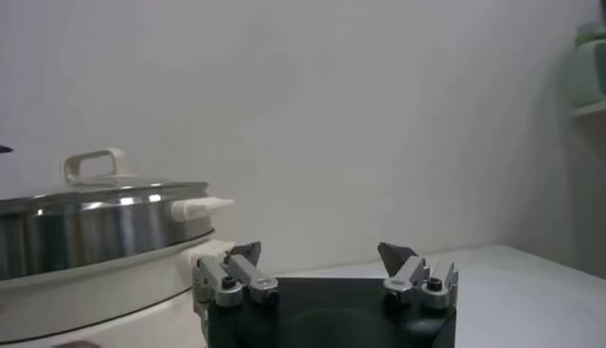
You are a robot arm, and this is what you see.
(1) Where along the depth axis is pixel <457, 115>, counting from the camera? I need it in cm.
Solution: Approx. 72.7 cm
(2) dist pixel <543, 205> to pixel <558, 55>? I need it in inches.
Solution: Approx. 14.2 in
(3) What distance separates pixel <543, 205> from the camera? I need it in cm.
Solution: Approx. 73.7 cm
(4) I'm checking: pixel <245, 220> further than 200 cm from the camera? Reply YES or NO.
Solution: NO
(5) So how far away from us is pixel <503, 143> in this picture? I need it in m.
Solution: Approx. 0.732 m
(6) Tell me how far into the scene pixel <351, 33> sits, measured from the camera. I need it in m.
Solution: Approx. 0.719 m
